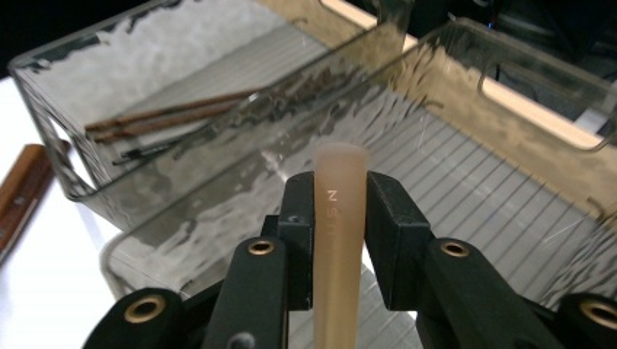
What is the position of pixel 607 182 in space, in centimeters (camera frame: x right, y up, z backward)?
(18.8, -0.5, -19.8)

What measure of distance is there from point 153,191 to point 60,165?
0.051 metres

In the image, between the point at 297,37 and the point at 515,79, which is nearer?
the point at 515,79

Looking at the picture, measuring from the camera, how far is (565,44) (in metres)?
1.139

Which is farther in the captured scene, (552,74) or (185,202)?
(552,74)

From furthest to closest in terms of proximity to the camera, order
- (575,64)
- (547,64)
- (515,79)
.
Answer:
(575,64)
(515,79)
(547,64)

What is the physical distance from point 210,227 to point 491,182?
0.196 meters

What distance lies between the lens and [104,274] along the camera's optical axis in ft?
0.442

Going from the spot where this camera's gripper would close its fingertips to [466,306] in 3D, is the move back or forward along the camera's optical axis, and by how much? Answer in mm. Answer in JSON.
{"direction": "back", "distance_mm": 62}

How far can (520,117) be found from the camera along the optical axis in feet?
0.732

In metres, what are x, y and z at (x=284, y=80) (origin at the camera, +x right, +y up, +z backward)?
(-0.015, 0.058, -0.196)

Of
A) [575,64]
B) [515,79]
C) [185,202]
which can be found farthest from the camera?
[575,64]

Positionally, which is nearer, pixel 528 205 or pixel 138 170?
pixel 138 170

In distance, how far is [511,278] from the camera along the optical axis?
19.0 cm

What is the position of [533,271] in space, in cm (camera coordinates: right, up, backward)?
(13.7, -5.9, -19.1)

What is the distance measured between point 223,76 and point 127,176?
18.0 centimetres

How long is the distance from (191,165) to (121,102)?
16.0cm

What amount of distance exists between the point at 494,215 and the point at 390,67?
0.399ft

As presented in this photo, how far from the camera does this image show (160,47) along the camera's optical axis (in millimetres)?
285

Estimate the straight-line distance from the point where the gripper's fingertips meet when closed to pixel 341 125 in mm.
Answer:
104

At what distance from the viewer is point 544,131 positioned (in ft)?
0.704

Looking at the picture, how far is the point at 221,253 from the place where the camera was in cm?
21.3

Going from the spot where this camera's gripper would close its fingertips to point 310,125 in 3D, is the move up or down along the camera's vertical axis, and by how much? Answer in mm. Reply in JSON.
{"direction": "up", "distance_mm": 35}

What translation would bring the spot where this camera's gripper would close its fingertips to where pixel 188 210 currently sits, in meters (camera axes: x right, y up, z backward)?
(-0.070, -0.012, -0.048)

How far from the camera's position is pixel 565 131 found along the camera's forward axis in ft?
0.673

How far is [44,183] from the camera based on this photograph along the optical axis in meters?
0.254

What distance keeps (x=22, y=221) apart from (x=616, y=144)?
1.321 ft
